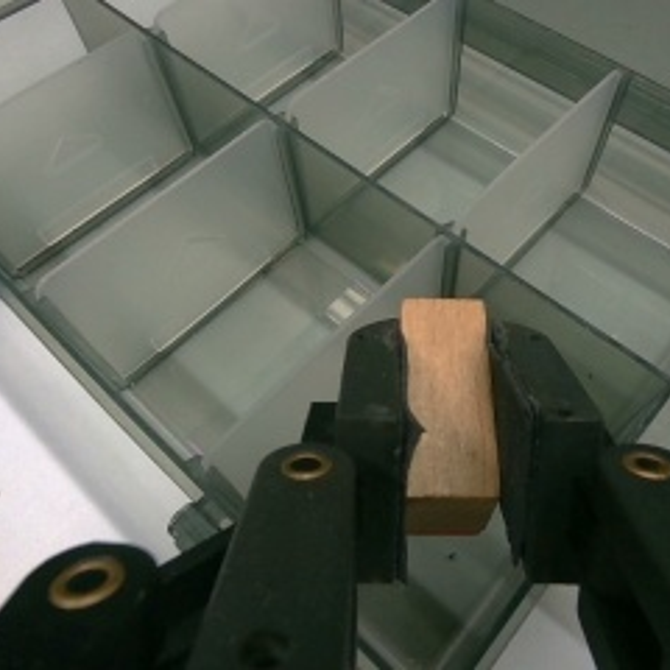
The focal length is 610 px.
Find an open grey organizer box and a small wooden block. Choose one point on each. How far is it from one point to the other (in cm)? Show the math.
Open grey organizer box: pixel (221, 263), depth: about 14.7 cm
Small wooden block: pixel (448, 411), depth: about 8.5 cm
Offset across the image: about 5.6 cm
Depth offset = 14.7 - 8.5 = 6.2 cm
Total distance = sqrt(offset across the image^2 + depth offset^2) = sqrt(5.6^2 + 6.2^2) = 8.4 cm
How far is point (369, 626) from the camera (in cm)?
12.0
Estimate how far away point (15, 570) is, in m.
0.13
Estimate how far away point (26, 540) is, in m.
0.13
